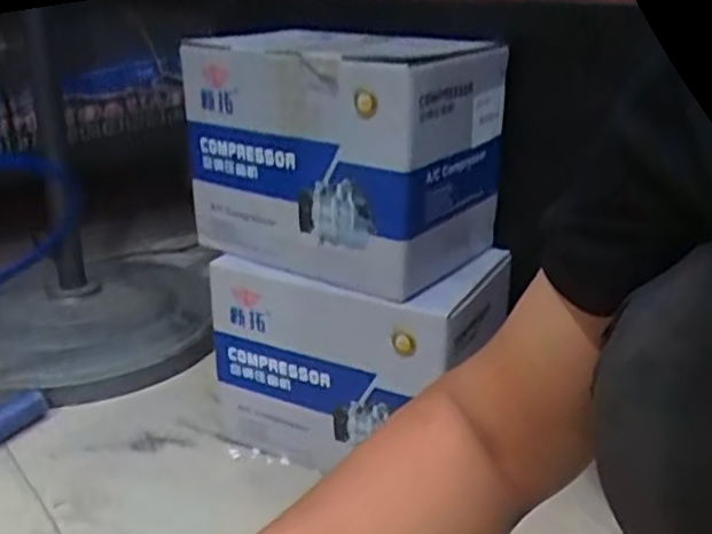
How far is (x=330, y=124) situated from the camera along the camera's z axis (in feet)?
2.22

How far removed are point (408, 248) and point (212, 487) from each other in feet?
1.12

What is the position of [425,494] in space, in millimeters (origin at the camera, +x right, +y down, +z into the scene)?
(34, 112, 373)

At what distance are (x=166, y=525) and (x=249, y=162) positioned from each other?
372mm

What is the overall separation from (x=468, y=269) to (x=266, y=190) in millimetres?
226

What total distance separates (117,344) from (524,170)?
59.4 centimetres

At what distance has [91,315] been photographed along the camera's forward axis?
1.07 m

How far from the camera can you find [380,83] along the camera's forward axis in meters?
0.65

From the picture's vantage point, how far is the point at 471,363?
422mm

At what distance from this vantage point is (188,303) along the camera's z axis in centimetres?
120.2

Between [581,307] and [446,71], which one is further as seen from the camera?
[446,71]

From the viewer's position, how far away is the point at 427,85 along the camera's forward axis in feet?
2.15

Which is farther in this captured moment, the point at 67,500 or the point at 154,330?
the point at 154,330

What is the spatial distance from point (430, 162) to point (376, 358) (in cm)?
20.2

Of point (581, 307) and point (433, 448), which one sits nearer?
point (581, 307)

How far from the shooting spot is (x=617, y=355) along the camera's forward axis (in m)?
0.28

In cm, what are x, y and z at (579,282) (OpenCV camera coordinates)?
(9.3, 0.6, 31.5)

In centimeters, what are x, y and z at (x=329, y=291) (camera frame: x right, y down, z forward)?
(-2.6, 2.4, 73.9)

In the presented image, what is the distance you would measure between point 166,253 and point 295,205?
2.462ft

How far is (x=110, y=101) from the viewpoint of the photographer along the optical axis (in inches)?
52.26

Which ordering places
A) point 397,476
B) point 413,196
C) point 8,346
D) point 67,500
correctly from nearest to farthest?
point 397,476, point 413,196, point 67,500, point 8,346

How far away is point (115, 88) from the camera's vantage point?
51.48 inches

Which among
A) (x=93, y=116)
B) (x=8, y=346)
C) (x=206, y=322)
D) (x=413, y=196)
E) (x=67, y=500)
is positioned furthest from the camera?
(x=93, y=116)
